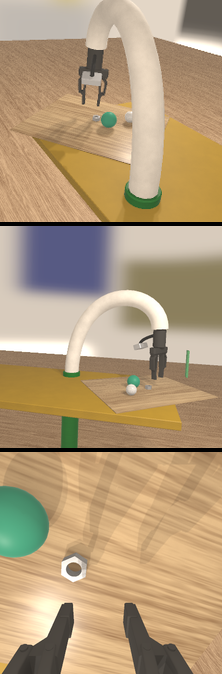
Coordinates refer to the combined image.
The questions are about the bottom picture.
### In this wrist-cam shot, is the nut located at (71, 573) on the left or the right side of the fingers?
left

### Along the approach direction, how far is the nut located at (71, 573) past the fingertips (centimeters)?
4.2 centimeters

